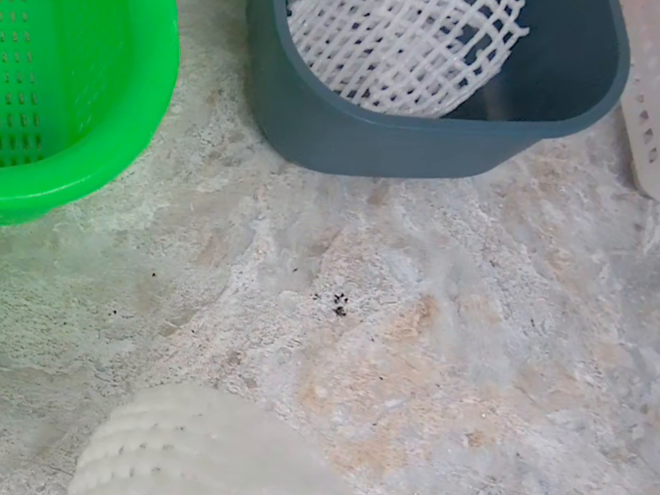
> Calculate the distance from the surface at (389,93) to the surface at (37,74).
They're about 17.1 cm apart.
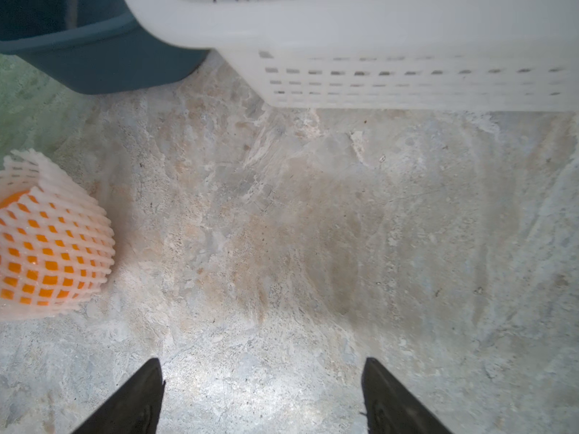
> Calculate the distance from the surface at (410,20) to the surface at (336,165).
They're about 10.6 cm apart.
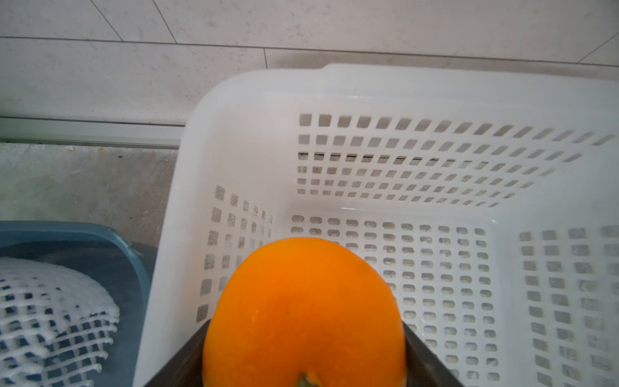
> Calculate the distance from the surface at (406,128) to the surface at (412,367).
They're about 10.7 cm apart.
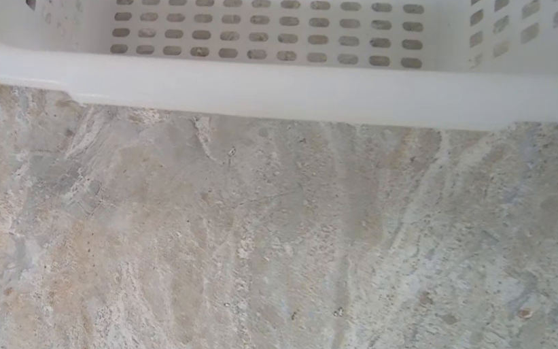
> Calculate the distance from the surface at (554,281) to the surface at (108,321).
They're about 22.2 cm apart.
